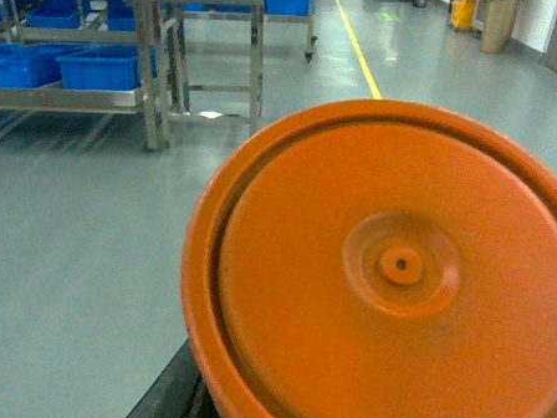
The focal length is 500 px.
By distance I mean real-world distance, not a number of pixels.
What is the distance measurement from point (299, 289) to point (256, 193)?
1.4cm

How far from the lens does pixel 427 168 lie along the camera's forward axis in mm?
66

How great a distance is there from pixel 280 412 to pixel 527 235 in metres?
0.039

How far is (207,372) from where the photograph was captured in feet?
0.212

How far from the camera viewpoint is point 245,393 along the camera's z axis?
0.063m

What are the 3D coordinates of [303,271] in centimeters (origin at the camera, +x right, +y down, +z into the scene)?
(0.3, 0.8, 6.5)

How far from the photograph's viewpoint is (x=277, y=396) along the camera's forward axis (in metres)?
0.064

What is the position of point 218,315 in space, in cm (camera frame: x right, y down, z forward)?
(-0.8, 1.4, 6.5)

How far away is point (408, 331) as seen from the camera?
6.6cm

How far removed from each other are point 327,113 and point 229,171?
0.050 feet

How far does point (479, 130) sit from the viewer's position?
71 millimetres

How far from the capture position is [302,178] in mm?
66

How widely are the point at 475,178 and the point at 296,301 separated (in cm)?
2.8

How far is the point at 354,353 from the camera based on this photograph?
0.066 metres

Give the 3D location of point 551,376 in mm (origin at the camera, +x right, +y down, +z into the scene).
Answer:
(35, 21, 63)

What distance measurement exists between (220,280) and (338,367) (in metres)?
0.019

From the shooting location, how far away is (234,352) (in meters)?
0.064
